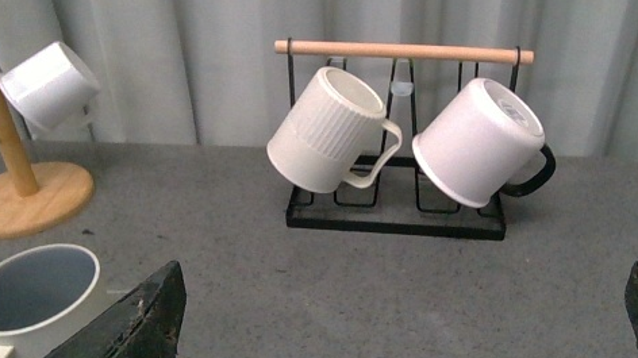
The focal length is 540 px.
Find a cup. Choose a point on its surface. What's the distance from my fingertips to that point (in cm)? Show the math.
Where the fingertips would meet: at (393, 275), depth ~ 10.0 cm
Cup: at (315, 147), depth ~ 49.2 cm
Forward = object depth - fingertip depth = 49.2 - 10.0 = 39.2 cm
Right of the fingertips ~ -4.0 cm
Down from the fingertips ~ -2.9 cm
Straight-line distance = sqrt(forward**2 + right**2 + down**2) = sqrt(39.2**2 + (-4.0)**2 + (-2.9)**2) = 39.5 cm
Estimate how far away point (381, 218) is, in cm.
56.8
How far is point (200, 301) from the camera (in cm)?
47.1
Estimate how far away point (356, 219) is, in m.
0.566
